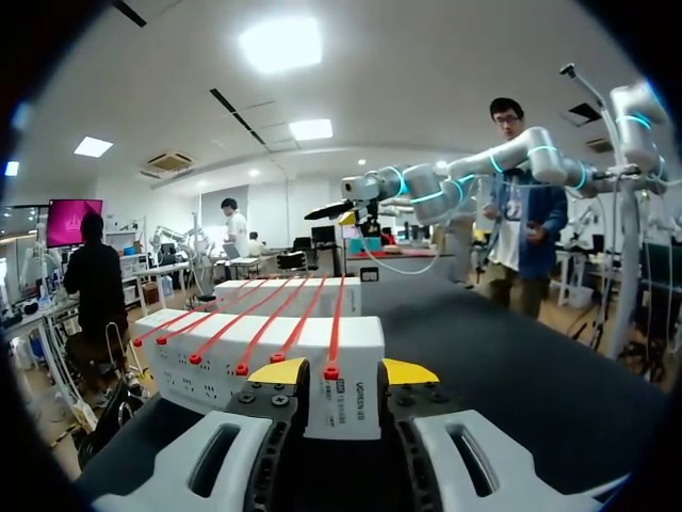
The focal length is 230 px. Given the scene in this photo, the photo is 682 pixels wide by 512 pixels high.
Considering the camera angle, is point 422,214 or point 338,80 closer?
point 422,214

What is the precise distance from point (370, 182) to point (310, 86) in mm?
2164

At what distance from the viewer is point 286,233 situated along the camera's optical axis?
5382mm

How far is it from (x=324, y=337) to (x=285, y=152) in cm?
413.3

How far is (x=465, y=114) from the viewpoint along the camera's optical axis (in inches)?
89.12

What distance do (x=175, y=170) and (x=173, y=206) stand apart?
1.53m

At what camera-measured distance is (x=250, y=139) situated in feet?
9.69

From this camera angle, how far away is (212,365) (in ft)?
0.54

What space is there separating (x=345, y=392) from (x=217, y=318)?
15.3 cm

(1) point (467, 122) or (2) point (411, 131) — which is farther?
(2) point (411, 131)

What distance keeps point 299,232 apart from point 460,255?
388.5cm

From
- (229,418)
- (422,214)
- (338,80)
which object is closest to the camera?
(229,418)

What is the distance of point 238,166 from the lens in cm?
377.5

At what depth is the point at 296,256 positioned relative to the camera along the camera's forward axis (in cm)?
235.2

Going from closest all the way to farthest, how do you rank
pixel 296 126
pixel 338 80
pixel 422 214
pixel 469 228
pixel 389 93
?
pixel 422 214, pixel 338 80, pixel 389 93, pixel 469 228, pixel 296 126

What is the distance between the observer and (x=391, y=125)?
2.86 meters

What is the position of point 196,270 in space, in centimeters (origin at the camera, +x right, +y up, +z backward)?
(-192.5, -8.6, -245.2)

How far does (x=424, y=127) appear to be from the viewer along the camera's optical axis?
112.54 inches

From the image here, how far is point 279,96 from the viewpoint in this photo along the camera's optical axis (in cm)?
196.8

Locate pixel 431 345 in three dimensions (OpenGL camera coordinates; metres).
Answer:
(0.147, -0.141, -0.354)

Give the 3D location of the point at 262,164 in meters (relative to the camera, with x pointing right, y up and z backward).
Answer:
(-1.646, 1.954, -3.943)

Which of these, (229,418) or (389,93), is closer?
(229,418)
